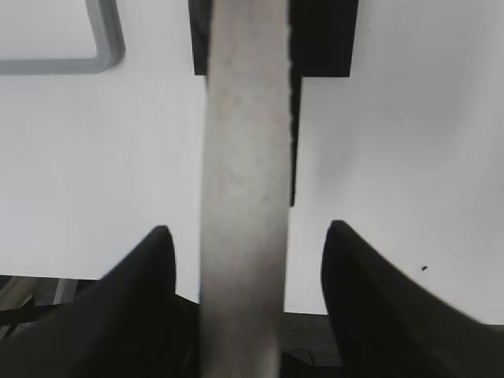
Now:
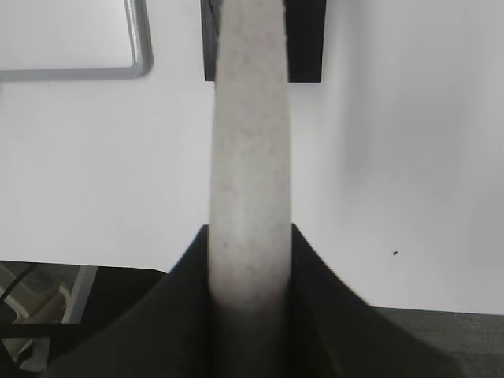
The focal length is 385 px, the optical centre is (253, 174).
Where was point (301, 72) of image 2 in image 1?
[325, 66]
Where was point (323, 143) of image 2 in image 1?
[347, 151]
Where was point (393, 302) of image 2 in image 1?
hidden
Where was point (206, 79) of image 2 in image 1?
[196, 72]
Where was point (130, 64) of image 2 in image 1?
[93, 55]
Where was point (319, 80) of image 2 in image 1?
[347, 74]
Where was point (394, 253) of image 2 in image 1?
[424, 268]
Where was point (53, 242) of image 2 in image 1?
[25, 256]
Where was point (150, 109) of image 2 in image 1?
[125, 109]
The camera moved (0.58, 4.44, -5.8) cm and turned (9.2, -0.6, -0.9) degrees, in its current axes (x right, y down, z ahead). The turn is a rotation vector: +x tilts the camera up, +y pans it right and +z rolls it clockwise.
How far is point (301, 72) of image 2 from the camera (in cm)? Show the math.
In image 1: (325, 66)
Lens distortion: small
Corrected for the turn = (325, 66) rotated by (-9.2, 0.6, 0.9) degrees = (328, 131)
Disparity in y = 131 - 72 = 59 px
Pixels from centre = 131 - 174 = -43 px
Depth = (focal length * move down - pixels from centre * move ahead) / disparity = (385 * 4.44 - (-43) * (-5.8)) / 59 = (1709.4 - 249.4) / 59 = 1460 / 59 = 24.7 cm
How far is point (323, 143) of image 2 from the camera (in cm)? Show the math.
In image 1: (347, 151)
Lens distortion: small
Corrected for the turn = (347, 151) rotated by (-9.2, 0.6, 0.9) degrees = (352, 215)
Disparity in y = 215 - 143 = 72 px
Pixels from centre = 215 - 174 = 41 px
Depth = (focal length * move down - pixels from centre * move ahead) / disparity = (385 * 4.44 - 41 * (-5.8)) / 72 = (1709.4 - (-237.8)) / 72 = 1947.2 / 72 = 27.0 cm
